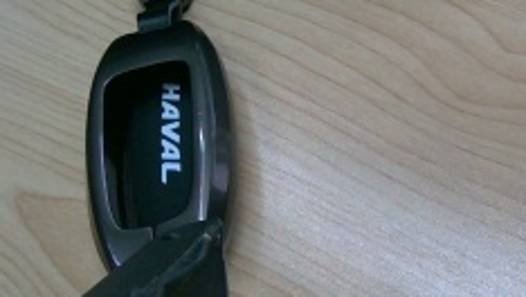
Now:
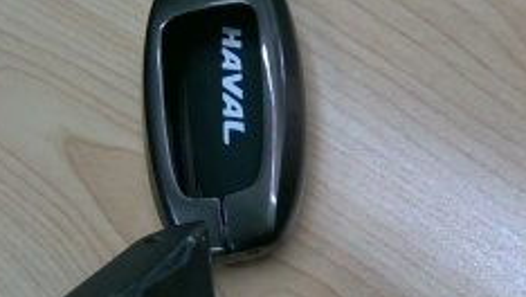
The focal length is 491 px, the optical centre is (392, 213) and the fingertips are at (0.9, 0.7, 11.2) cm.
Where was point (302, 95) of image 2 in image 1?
[234, 135]
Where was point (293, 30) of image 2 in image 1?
[226, 81]
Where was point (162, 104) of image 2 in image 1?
[103, 150]
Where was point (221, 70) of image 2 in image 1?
[161, 120]
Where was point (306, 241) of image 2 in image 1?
[239, 266]
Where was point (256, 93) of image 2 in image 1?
[188, 133]
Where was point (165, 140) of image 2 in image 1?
[103, 181]
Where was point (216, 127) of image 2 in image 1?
[155, 168]
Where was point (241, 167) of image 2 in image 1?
[174, 199]
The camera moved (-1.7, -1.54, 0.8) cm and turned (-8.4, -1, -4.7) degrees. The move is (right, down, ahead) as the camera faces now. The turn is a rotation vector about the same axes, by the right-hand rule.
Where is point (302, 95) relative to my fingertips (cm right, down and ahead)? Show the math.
Match in image 1: (234, 135)
Lens distortion: small
Corrected for the turn = (234, 135) rotated by (8.4, 1, 4.7) degrees = (248, 47)
Disparity in x = 248 − 302 = -54 px
Pixels from centre = 248 − 392 = -144 px
Depth = (focal length × move right − pixels from centre × move ahead) ÷ disparity = (491 × (-1.7) − (-144) × 0.8) ÷ (-54) = (-834.7 − (-115.2)) ÷ (-54) = -719.5 ÷ (-54) = 13.3 cm
Right of the camera = (x − centre x) × depth ÷ focal length = (302 − 392) × 13.3 ÷ 491 = -2.4 cm
Down from the camera = (y − centre y) × depth ÷ focal length = (95 − 213) × 13.3 ÷ 491 = -3.2 cm
From the fingertips = (right, down, depth) − fingertips = (-2.4, -3.2, 13.3) − (0.9, 0.7, 11.2) = (-3.3, -3.9, 2.1) cm
Would closing now pinch that exact spot? no
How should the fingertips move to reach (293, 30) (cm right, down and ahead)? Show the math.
Match in image 1: (226, 81)
Lens distortion: small
Corrected for the turn = (226, 81) rotated by (8.4, 1, 4.7) degrees = (242, -13)
Disparity in x = 242 − 293 = -51 px
Pixels from centre = 242 − 392 = -150 px
Depth = (focal length × move right − pixels from centre × move ahead) ÷ disparity = (491 × (-1.7) − (-150) × 0.8) ÷ (-51) = (-834.7 − (-120)) ÷ (-51) = -714.7 ÷ (-51) = 14.0 cm
Right of the camera = (x − centre x) × depth ÷ focal length = (293 − 392) × 14.0 ÷ 491 = -2.8 cm
Down from the camera = (y − centre y) × depth ÷ focal length = (30 − 213) × 14.0 ÷ 491 = -5.2 cm
From the fingertips = (right, down, depth) − fingertips = (-2.8, -5.2, 14.0) − (0.9, 0.7, 11.2) = (-3.7, -5.9, 2.8) cm
Would closing now pinch that exact spot? no
